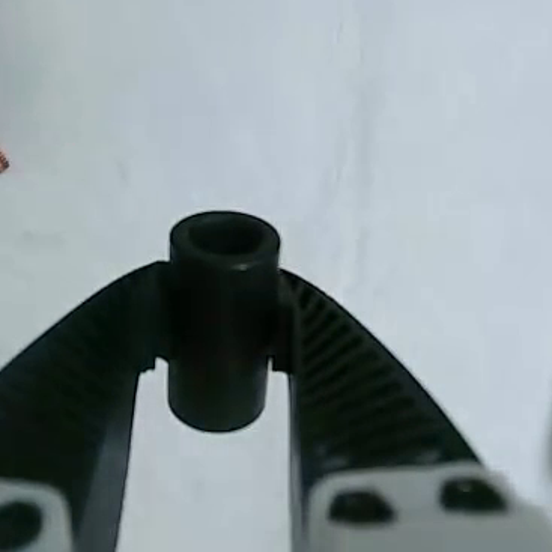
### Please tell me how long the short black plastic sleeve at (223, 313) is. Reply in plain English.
Maybe 0.042 m.

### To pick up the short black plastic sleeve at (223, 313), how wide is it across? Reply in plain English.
The short black plastic sleeve at (223, 313): about 0.020 m.

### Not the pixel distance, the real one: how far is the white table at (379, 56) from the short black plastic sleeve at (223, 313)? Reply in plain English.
Straight line: 0.189 m.

